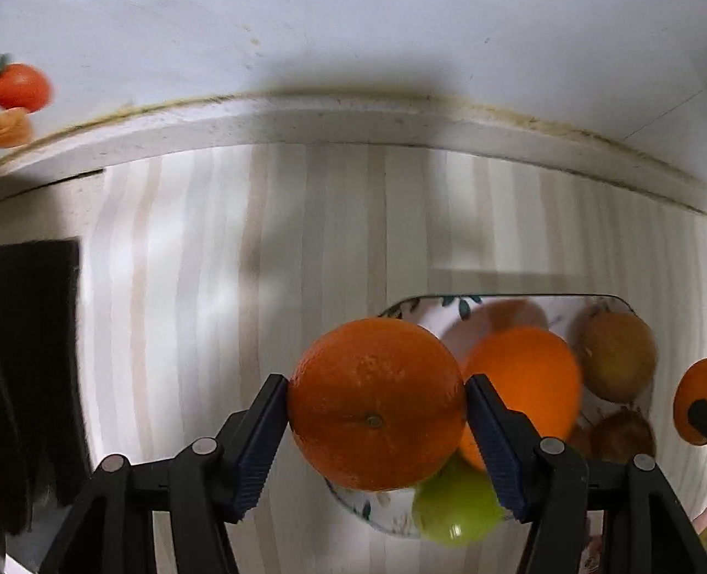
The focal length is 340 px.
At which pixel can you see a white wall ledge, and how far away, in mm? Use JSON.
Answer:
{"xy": [374, 122], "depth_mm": 200}

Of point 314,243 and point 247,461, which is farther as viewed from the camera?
point 314,243

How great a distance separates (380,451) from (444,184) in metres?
0.195

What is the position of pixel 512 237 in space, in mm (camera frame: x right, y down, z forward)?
(118, -37, 229)

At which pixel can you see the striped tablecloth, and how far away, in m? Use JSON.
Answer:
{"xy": [291, 259], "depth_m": 0.214}

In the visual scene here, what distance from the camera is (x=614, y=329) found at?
6.77 inches

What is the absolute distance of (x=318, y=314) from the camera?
21.2 cm

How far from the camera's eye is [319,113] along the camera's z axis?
0.625 feet

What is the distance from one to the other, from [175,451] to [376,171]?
244 mm

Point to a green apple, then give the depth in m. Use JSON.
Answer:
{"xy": [456, 514], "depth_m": 0.142}

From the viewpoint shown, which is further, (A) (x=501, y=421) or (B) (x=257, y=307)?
(B) (x=257, y=307)

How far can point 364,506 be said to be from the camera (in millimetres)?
174

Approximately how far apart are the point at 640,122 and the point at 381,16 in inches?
8.22

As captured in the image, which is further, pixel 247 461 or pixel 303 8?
pixel 303 8

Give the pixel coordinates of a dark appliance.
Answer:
(6, 358)

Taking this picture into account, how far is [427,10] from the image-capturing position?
0.115 m

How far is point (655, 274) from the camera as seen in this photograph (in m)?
0.241

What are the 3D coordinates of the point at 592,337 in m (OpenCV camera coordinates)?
(0.158, 0.033, 0.181)

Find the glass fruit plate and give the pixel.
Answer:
(401,514)

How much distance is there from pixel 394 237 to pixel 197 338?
0.483 feet

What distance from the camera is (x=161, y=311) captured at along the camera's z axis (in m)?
0.203

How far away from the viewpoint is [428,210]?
0.226 m
